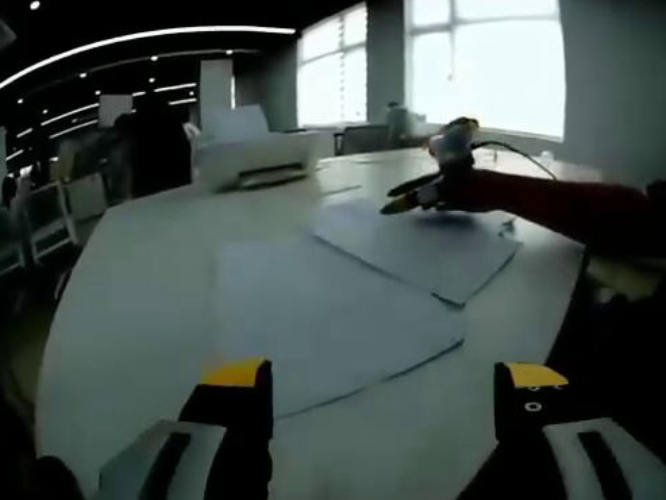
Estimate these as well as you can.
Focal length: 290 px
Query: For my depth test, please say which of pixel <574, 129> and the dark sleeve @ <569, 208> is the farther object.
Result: pixel <574, 129>
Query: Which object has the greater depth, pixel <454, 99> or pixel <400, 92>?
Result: pixel <400, 92>
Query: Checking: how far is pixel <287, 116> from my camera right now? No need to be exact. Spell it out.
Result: four hundred eighty-four centimetres
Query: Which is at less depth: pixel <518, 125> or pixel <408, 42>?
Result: pixel <518, 125>
